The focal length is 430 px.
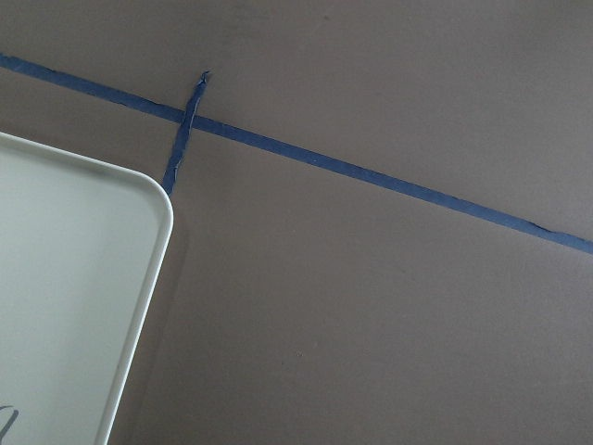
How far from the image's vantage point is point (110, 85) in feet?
1.038

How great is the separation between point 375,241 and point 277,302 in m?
0.090

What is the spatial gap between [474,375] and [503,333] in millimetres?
42

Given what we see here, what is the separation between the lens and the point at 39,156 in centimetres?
30.6

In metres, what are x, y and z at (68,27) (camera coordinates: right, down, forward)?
(-0.168, -0.145, 0.314)

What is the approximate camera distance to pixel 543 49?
14.27 inches

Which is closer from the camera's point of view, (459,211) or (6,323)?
(6,323)

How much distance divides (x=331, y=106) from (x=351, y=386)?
21.8 centimetres

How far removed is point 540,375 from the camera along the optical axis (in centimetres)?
35.2

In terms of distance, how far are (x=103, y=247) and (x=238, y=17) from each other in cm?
20.0

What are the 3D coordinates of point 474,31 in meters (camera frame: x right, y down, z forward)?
(0.147, -0.160, 0.355)

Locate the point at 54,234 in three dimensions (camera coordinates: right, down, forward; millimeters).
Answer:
(-173, 7, 306)

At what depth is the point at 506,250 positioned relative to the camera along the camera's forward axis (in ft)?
1.155

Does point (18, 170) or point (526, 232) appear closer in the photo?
point (18, 170)

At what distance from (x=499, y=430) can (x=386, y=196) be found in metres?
0.210

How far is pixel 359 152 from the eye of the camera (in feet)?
1.112

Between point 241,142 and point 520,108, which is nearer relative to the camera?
point 241,142

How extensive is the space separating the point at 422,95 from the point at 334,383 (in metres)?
0.238

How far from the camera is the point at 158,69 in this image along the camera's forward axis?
12.66 inches

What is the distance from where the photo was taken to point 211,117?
0.325 meters

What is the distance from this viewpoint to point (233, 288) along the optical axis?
1.059 ft
